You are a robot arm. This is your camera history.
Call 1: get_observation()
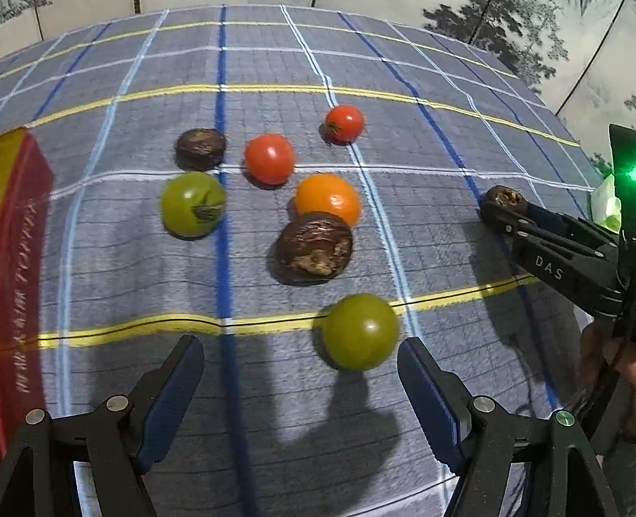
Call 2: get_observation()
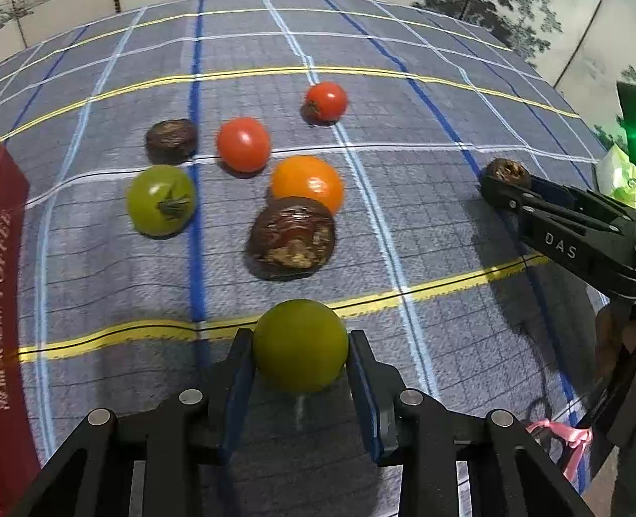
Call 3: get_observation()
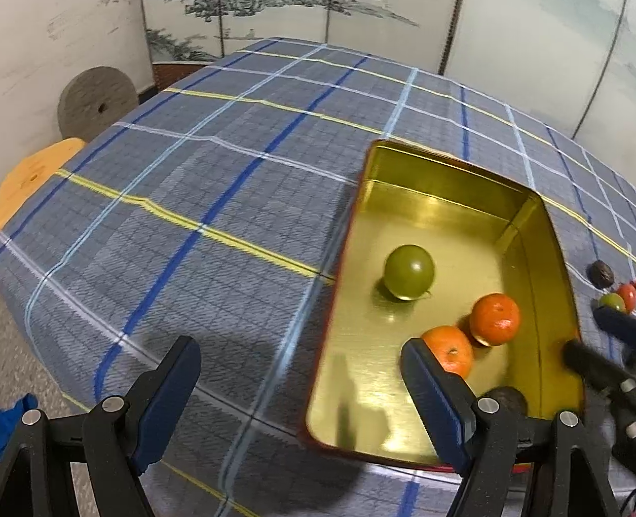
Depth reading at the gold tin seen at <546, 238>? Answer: 218 millimeters
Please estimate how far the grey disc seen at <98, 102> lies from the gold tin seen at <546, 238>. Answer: 1659 millimeters
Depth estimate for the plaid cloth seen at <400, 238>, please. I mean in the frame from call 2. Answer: 175 millimeters
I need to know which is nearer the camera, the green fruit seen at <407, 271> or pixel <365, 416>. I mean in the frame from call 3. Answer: Pixel <365, 416>
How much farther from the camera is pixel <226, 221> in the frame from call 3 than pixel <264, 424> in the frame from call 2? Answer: 125 millimeters
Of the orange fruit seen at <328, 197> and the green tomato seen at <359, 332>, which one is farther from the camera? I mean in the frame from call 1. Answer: The orange fruit
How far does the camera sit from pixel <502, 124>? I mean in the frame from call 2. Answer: 268 millimeters
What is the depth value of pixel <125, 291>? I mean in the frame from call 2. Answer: 131 millimeters
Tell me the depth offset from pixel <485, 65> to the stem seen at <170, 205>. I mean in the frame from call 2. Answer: -230 millimeters
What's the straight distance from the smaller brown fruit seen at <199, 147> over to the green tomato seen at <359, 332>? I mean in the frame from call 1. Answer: 148 millimeters
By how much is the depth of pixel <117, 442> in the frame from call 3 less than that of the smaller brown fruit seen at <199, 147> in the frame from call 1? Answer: 128 millimeters
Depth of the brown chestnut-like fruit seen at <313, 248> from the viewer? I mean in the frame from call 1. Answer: 146 millimeters
